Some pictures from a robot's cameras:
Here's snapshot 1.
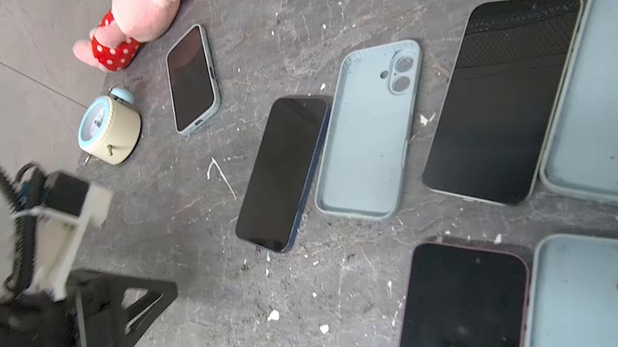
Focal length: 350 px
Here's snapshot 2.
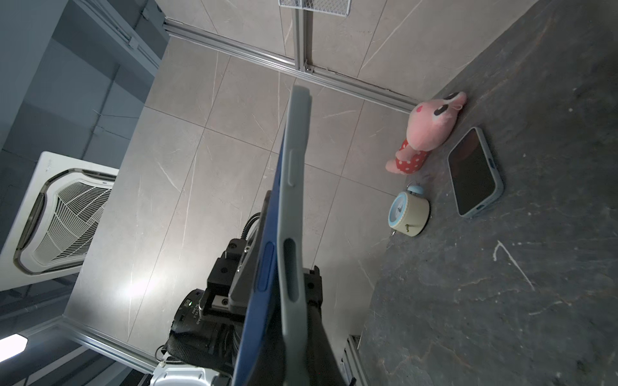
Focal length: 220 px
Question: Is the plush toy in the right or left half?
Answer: right

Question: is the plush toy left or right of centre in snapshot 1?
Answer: left

